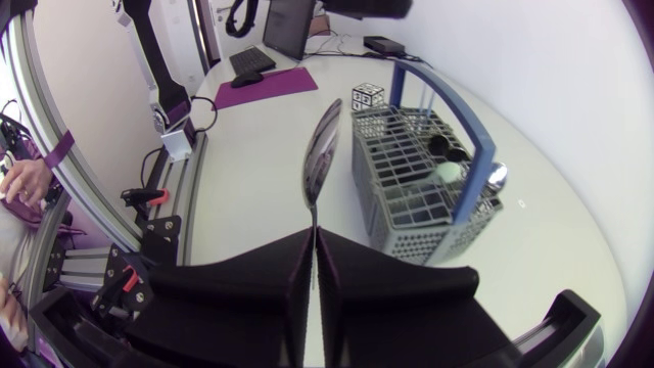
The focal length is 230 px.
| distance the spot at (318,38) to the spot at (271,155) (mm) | 1180 |
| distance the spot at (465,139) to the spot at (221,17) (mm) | 1949 |
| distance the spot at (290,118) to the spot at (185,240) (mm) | 394 |
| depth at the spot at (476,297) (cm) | 23.2 |
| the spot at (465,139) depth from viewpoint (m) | 0.485 |
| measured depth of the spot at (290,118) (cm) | 58.5 |
